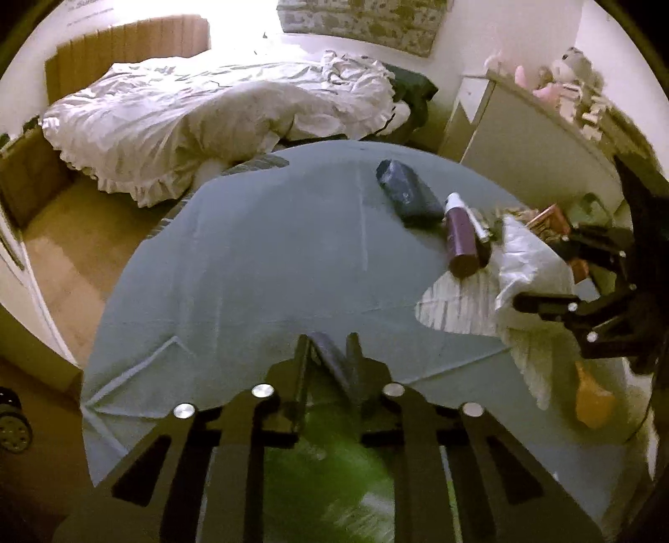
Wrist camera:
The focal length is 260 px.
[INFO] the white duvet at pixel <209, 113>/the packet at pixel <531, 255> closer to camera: packet
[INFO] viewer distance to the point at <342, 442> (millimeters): 103
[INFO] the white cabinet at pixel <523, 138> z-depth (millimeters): 466
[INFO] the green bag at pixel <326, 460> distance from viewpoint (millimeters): 97
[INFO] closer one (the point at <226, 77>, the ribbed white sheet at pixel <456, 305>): ribbed white sheet at pixel <456, 305>
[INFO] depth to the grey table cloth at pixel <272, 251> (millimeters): 162
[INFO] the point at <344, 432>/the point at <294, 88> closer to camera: point at <344, 432>
